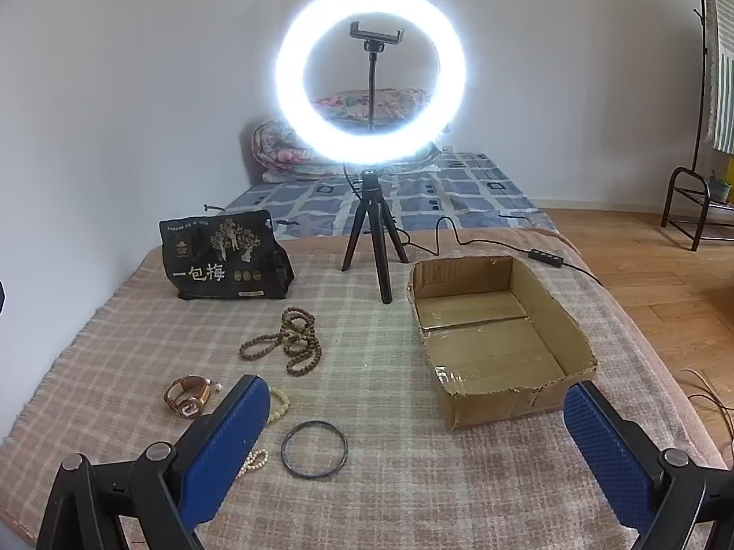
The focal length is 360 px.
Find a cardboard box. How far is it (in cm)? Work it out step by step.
Position in the image: (505, 351)
Endpoints: (426, 352), (567, 313)
Apparent size = √((567 - 426)² + (352 - 313)²) = 146 px
Physical size ≈ 18.2 cm
Depth = focal length · physical size / apparent size = 360 · 18.2 / 146 = 44.9 cm
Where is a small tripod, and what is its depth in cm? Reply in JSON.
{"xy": [374, 205], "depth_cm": 54.4}
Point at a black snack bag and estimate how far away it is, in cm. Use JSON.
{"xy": [232, 255], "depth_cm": 53.5}
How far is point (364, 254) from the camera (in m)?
0.694
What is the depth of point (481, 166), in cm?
144.3
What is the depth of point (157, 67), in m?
0.624
